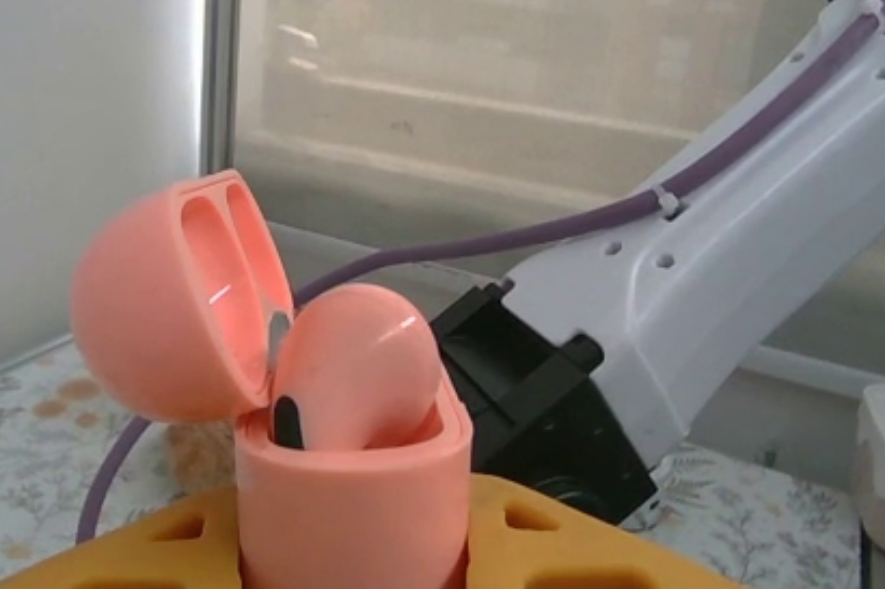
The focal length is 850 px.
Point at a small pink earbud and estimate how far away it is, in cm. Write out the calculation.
Pixel: (357, 365)
Opposite edges: (273, 376), (438, 357)
Size in pixels = sqrt((438 - 273)^2 + (376 - 357)^2) = 166 px
Actual size: about 1.5 cm
Distance = focal length * actual size / size in pixels = 850 * 1.5 / 166 = 7.7 cm
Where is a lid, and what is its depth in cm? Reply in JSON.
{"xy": [180, 283], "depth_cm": 7.1}
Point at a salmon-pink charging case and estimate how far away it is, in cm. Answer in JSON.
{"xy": [352, 536], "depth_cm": 6.8}
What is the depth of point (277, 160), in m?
1.07
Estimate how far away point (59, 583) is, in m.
0.07
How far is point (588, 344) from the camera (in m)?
0.25
